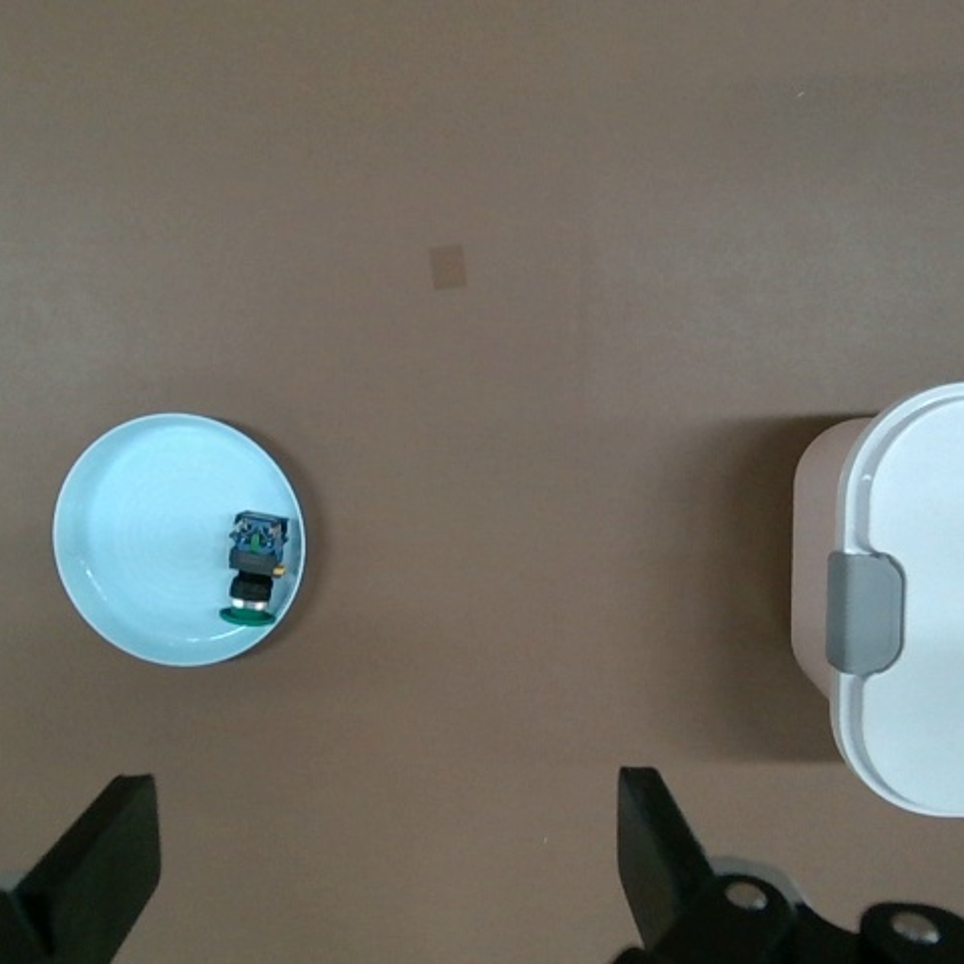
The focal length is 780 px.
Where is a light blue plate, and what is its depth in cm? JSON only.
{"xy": [123, 581], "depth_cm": 57.8}
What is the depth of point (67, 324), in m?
0.562
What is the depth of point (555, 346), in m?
0.548
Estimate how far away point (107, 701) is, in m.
0.594
